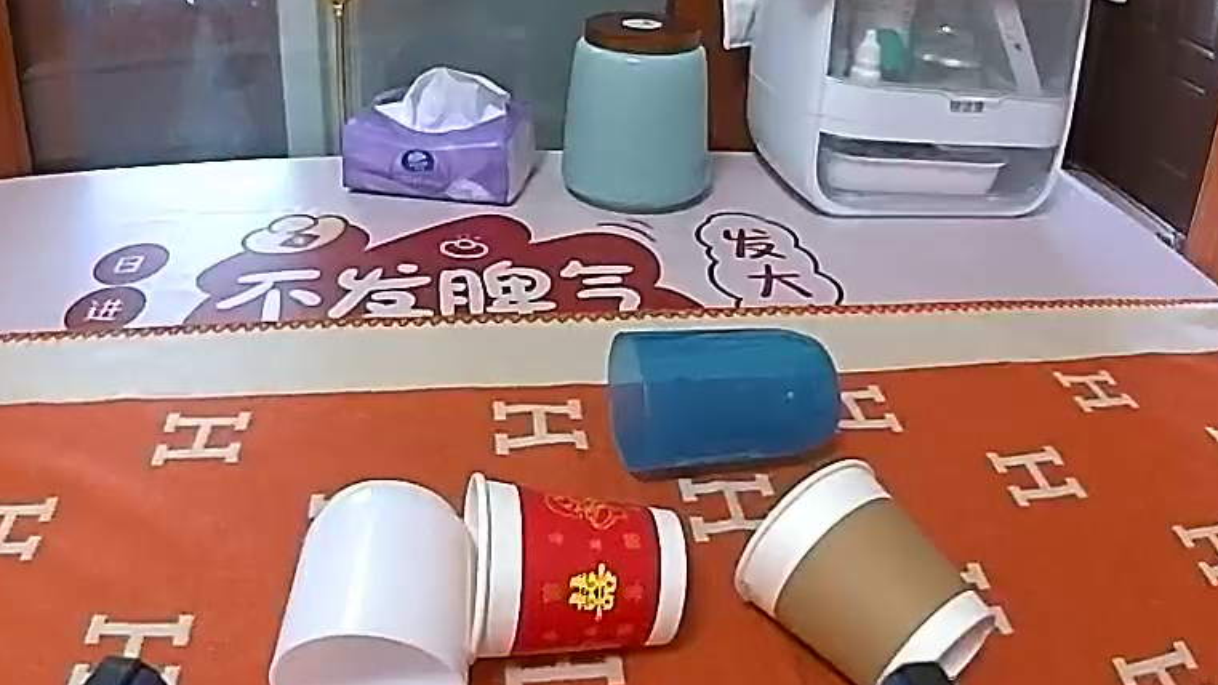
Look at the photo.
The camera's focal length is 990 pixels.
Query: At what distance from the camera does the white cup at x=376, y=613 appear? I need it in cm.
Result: 31.7 centimetres
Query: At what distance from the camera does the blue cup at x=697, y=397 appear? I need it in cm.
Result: 44.6 centimetres
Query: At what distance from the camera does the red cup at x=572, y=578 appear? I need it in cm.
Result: 34.1 centimetres
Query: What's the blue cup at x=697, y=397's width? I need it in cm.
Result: 6.4 centimetres
